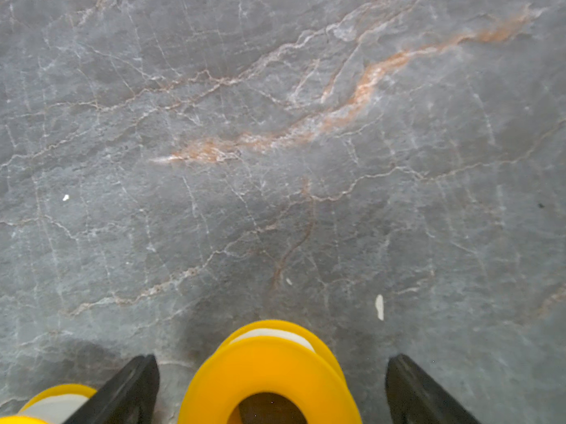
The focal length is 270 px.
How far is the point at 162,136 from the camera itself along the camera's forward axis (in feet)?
0.406

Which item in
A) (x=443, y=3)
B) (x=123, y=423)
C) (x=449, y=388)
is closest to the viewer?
(x=123, y=423)

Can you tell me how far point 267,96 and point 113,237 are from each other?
9.1cm

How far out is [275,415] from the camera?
0.349ft

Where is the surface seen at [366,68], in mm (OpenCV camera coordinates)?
(37, -60, 125)

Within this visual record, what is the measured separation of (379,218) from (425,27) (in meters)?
0.084

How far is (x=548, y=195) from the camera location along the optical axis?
11.5 cm

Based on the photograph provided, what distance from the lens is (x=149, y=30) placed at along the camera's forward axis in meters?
0.132

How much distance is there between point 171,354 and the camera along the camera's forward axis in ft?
0.362

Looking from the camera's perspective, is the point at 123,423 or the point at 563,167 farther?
the point at 563,167

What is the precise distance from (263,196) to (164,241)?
0.047 meters

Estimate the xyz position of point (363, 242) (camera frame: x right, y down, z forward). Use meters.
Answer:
(0.033, 0.012, 0.114)

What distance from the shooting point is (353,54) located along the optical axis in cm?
12.6

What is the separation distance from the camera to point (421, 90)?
123 mm

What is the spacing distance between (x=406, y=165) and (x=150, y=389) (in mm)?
125

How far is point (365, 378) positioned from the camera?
0.107 metres

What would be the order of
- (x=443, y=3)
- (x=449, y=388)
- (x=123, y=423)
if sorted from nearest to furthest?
(x=123, y=423) < (x=449, y=388) < (x=443, y=3)

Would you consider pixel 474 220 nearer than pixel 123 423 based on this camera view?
No

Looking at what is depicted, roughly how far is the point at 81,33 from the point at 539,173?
0.217 m

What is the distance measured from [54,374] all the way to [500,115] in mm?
214

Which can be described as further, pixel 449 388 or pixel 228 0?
pixel 228 0

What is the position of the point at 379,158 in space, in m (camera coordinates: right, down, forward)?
(0.041, -0.021, 0.119)

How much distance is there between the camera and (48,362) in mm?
111
